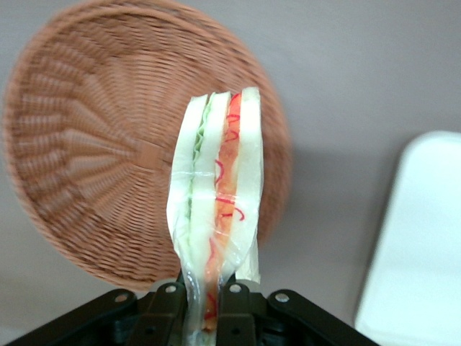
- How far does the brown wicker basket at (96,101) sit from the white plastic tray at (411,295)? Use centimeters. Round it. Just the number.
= 43
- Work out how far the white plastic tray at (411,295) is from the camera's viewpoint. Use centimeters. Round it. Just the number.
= 33
